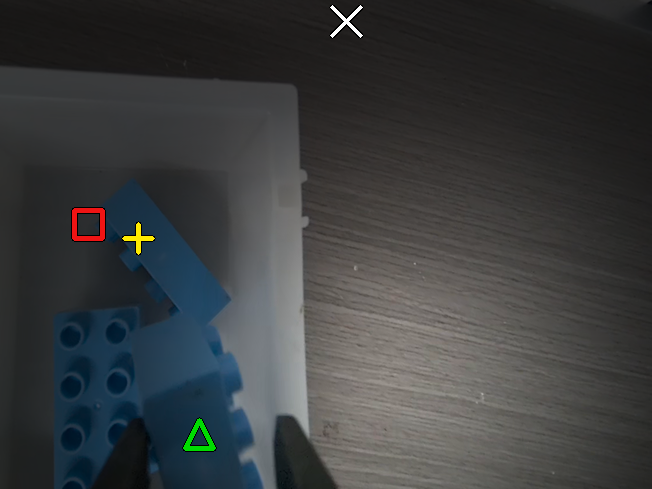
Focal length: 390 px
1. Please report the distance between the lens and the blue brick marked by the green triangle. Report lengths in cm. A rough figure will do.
8 cm
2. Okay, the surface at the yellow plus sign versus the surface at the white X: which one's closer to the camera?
the surface at the yellow plus sign
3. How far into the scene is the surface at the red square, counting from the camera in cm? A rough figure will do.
16 cm
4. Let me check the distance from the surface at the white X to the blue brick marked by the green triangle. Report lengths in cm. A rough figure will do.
23 cm
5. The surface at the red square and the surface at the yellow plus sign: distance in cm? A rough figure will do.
4 cm
